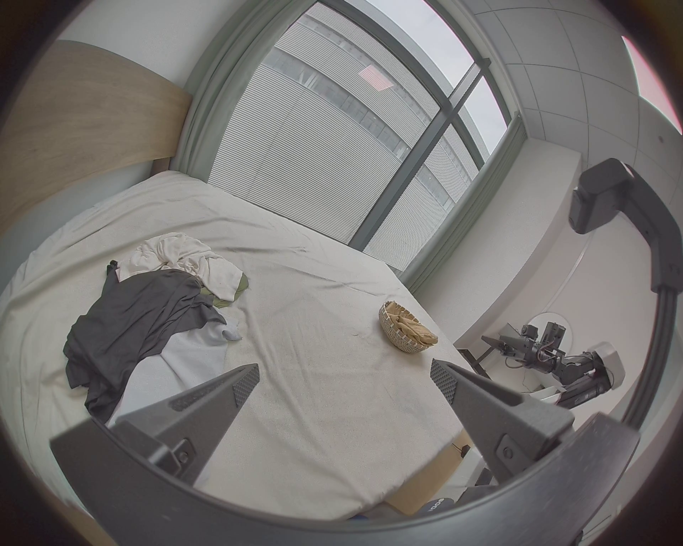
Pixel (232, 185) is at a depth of 111.0 cm.
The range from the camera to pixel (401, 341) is 65.7 cm.
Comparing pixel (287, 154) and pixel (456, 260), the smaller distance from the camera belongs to pixel (287, 154).
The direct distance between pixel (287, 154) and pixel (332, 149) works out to 33.9 cm.
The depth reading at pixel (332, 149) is 122.5 cm.
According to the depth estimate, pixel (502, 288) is 154.2 cm from the camera.
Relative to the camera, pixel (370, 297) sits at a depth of 96.8 cm.
